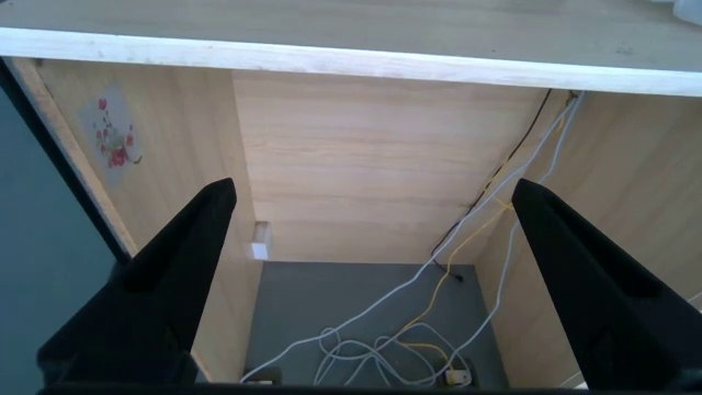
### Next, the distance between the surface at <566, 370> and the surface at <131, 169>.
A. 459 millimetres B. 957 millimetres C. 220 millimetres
B

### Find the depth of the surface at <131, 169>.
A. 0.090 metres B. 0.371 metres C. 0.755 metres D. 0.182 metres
B

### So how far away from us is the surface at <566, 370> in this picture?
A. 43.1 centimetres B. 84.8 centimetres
B

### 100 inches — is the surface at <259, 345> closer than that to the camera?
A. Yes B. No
A

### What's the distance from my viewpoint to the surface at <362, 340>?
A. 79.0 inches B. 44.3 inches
B

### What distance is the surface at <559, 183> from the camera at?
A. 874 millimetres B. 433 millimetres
A

